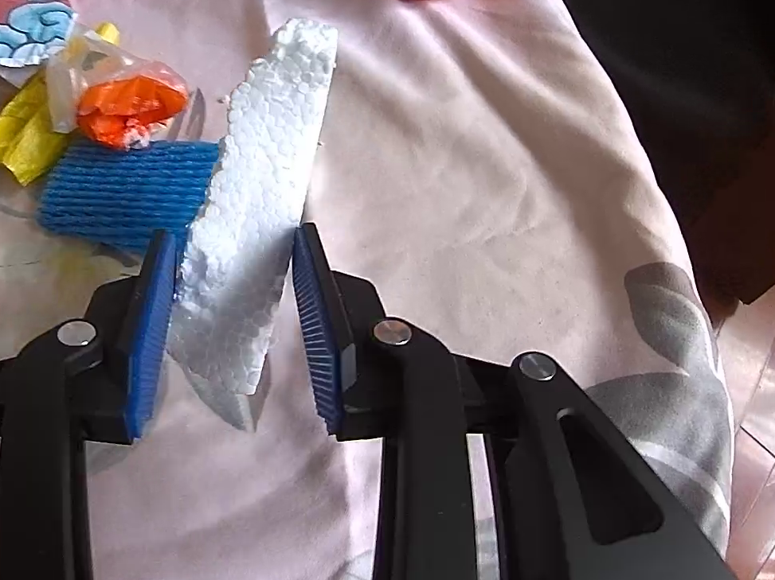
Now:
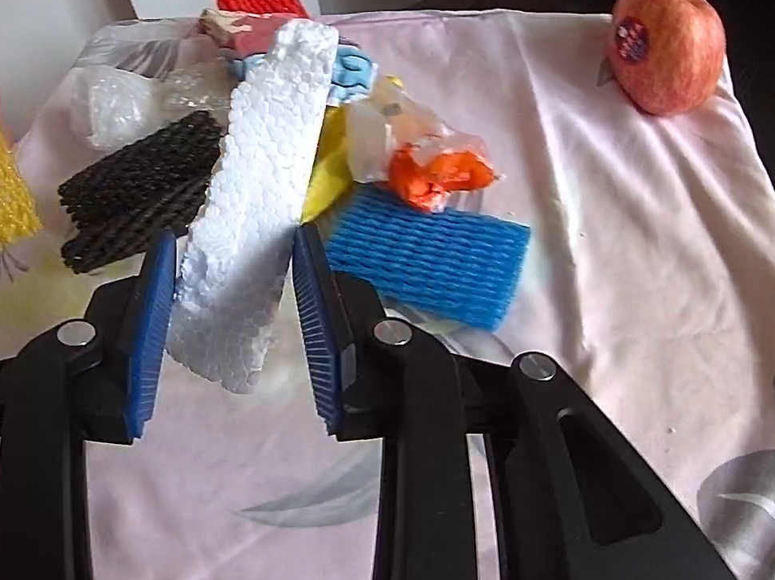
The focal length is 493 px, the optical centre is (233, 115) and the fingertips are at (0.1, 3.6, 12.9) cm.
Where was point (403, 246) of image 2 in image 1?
[105, 188]
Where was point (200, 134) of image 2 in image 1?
out of view
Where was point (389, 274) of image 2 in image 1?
[89, 219]
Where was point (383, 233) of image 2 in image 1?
[88, 179]
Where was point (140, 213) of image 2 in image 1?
out of view
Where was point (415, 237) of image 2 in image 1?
[117, 177]
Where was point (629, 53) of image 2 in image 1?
out of view
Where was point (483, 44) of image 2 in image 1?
out of view
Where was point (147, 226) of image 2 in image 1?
out of view
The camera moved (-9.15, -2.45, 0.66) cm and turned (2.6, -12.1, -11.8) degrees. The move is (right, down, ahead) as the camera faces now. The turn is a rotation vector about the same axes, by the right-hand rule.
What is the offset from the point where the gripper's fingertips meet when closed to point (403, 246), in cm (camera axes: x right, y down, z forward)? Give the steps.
Same point in image 1: (105, 188)
Lens distortion: too large to triangulate
Depth ~ 20.1 cm
Right of the camera ~ 7.5 cm
Down from the camera ~ 5.7 cm
Offset = (right, down, depth) - fingertips = (7.5, 5.7, 20.1) - (0.1, 3.6, 12.9) = (7.4, 2.1, 7.2) cm
Is that point where the fingertips would close? no
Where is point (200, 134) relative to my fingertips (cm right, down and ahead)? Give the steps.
Same point in image 1: out of view, so can't triangulate
Depth ~ 25.0 cm
Right of the camera = (x - centre x) * depth / focal length = (200 - 233) * 25.0 / 493 = -1.7 cm
Down from the camera = (y - centre y) * depth / focal length = (134 - 115) * 25.0 / 493 = 1.0 cm
Offset = (right, down, depth) - fingertips = (-1.7, 1.0, 25.0) - (0.1, 3.6, 12.9) = (-1.8, -2.6, 12.1) cm
Is that point where the fingertips would close? no
